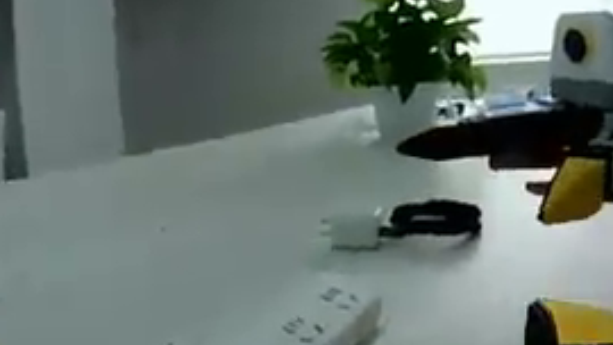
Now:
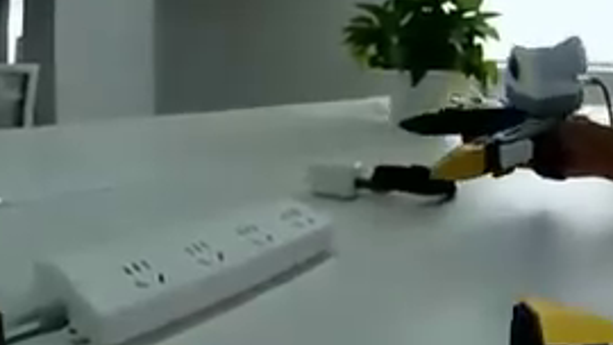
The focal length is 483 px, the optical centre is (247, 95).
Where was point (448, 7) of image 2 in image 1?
[428, 16]
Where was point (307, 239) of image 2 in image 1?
[356, 323]
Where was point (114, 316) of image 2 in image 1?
out of view
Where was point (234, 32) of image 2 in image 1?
[198, 54]
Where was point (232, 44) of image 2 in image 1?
[197, 65]
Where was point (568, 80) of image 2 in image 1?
moved
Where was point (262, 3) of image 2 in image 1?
[224, 22]
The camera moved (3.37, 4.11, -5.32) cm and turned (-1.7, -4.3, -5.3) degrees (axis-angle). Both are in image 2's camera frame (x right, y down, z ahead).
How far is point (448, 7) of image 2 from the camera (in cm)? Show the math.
Match in image 1: (428, 16)
Lens distortion: too large to triangulate
Estimated depth ≈ 102.5 cm
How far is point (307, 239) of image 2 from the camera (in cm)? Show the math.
Match in image 1: (356, 323)
Lens distortion: too large to triangulate
Estimated depth ≈ 32.9 cm
